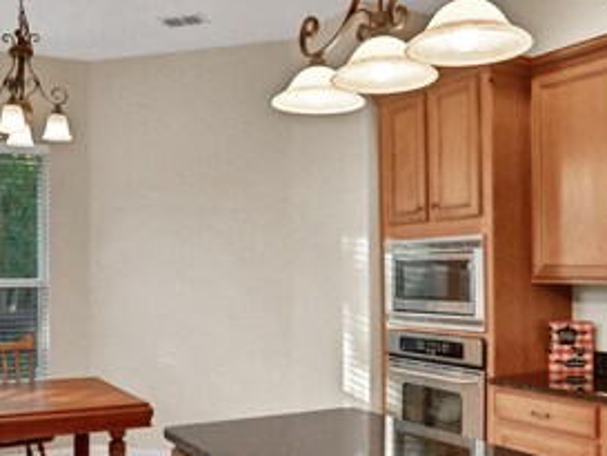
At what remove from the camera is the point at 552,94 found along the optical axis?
3.85 m

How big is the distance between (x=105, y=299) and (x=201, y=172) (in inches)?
46.7

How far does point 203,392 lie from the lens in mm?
5142

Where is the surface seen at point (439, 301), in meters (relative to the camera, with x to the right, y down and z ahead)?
(0.71, 0.40, 3.95)

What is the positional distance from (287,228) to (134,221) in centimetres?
120

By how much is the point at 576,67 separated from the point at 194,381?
10.4 feet

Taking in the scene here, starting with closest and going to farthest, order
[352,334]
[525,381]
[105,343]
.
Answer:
[525,381] < [352,334] < [105,343]

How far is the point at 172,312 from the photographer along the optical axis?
5.24 m

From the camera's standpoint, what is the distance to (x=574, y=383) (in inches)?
140

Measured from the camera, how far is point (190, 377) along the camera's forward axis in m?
5.17

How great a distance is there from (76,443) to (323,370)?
1644 mm

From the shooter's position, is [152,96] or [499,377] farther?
[152,96]

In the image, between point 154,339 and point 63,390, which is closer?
point 63,390

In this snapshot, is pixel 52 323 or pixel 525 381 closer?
pixel 525 381

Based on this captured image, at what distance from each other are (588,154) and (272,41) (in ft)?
7.67

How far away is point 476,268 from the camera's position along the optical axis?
148 inches

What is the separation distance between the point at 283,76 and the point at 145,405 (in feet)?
8.03

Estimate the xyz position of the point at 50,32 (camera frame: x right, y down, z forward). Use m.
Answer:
(-1.68, -1.29, 4.82)

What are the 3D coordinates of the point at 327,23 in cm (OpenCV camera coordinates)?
(14, -130, 482)

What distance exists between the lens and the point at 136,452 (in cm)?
525

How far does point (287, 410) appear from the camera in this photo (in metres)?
4.81

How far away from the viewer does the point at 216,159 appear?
523 centimetres

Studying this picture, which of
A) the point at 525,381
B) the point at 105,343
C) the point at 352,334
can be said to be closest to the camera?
the point at 525,381
